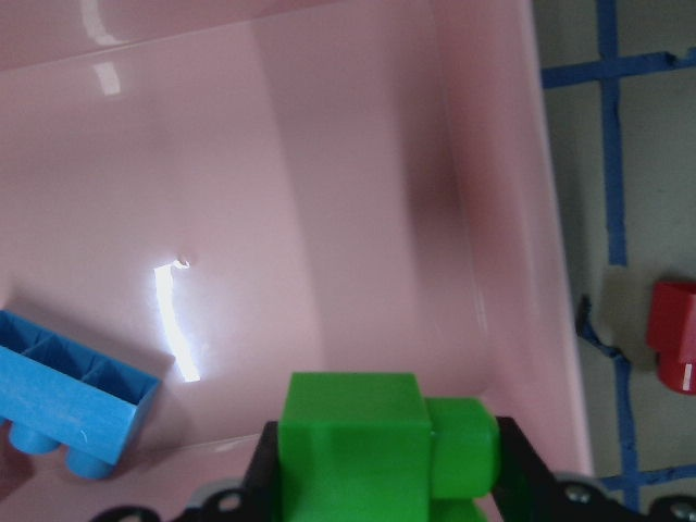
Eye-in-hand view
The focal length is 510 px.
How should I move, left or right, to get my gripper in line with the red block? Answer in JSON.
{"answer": "right"}
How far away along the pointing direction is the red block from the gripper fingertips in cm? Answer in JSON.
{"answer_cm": 10.0}
